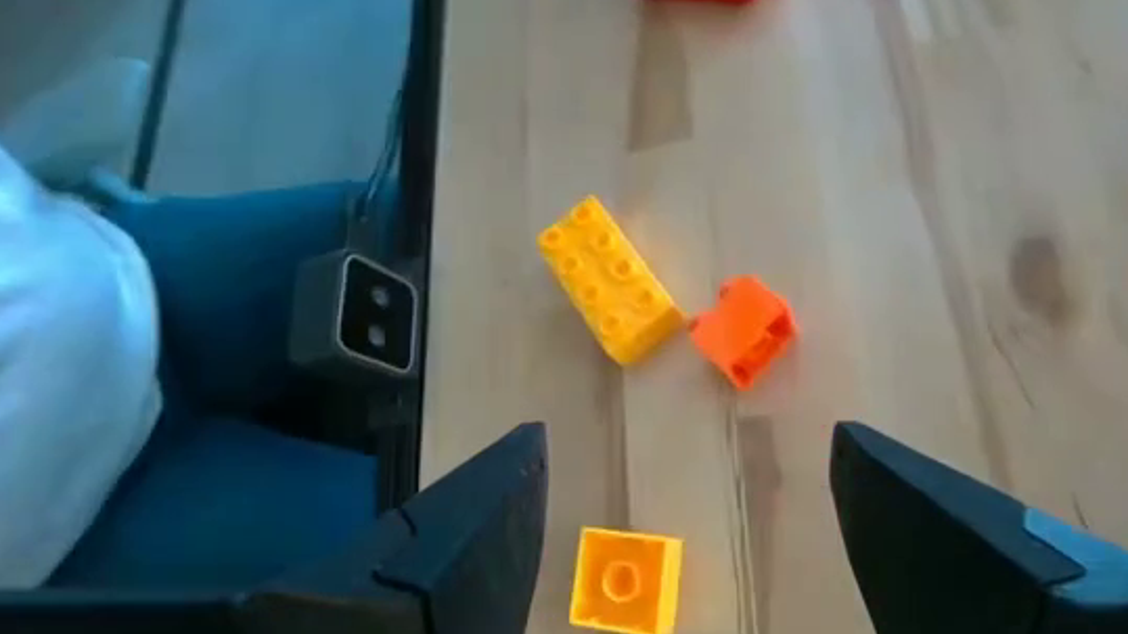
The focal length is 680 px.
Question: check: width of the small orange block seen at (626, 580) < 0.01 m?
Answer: no

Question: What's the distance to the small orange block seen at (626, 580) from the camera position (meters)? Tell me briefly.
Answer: The small orange block seen at (626, 580) has a depth from the camera of 0.232 m.

